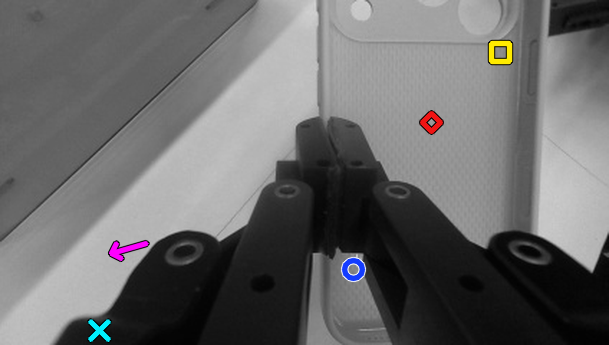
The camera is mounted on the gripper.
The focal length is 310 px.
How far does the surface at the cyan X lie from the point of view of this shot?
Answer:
0.044 meters
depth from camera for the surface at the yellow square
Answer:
0.098 meters
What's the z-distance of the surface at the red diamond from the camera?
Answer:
0.102 meters
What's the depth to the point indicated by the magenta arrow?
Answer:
0.158 meters
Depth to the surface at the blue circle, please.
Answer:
0.106 meters
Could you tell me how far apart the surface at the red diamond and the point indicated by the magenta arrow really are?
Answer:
0.162 meters
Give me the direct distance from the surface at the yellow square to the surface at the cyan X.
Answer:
0.123 meters
